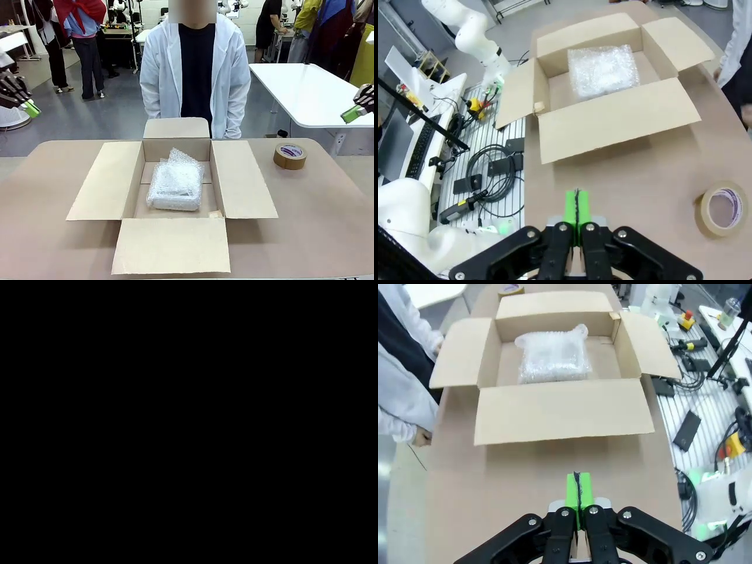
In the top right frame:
1. Is the tape roll at (721, 211) less than 20 inches out from the lens?
yes
2. Please report the distance between the lens and the spot at (622, 150). Answer in inches. Leave out the unit.
19.1
3. For this photo, is the spot at (494, 130) or the spot at (716, 64) closer to the camera?
spot at (494, 130)
4. Tell which is farther away: the spot at (697, 264) or the spot at (424, 158).
spot at (424, 158)
5. Estimate depth: the spot at (459, 256). Answer in inches. Leave out the unit.
15.7
6. So how far away from us is the spot at (559, 138) in this picture in inches? Leave out the unit.
17.2
